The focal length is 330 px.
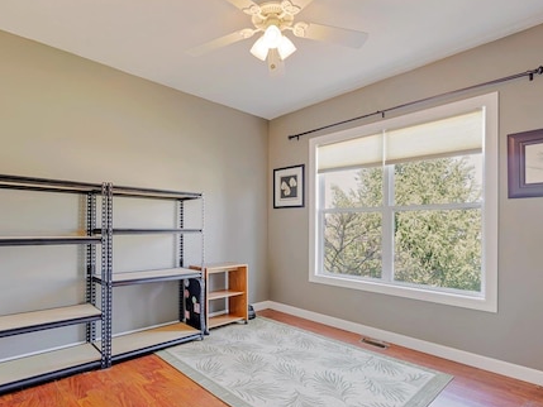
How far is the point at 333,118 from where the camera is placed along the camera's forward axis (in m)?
3.81

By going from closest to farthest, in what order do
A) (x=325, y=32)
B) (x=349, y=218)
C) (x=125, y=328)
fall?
(x=325, y=32) < (x=125, y=328) < (x=349, y=218)

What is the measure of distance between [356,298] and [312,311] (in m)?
0.65

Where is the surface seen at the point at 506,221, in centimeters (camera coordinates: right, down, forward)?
(179, 15, 255)

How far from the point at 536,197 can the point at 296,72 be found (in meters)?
2.21

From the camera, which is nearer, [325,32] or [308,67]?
[325,32]

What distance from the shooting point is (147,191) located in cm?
293

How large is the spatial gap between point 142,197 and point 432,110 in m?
2.83

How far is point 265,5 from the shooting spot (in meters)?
2.00

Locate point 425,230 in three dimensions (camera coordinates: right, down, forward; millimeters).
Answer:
(1437, 263, 3089)

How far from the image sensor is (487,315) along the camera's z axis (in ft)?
8.48

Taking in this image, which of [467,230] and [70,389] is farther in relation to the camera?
[467,230]

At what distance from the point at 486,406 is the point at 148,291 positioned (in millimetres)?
2895

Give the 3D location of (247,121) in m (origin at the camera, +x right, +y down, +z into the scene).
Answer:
(-0.32, -1.05, 4.33)

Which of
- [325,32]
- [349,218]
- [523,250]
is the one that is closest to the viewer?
[325,32]

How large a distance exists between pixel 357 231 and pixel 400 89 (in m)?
1.48

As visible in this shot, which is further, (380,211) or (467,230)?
(380,211)

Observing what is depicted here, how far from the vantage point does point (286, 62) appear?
3.02 m

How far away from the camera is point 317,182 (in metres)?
3.98

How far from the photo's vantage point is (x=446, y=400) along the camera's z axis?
2083 millimetres

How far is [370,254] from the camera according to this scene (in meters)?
3.49

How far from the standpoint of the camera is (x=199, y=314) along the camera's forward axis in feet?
10.5

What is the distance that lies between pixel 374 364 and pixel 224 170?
2.64m
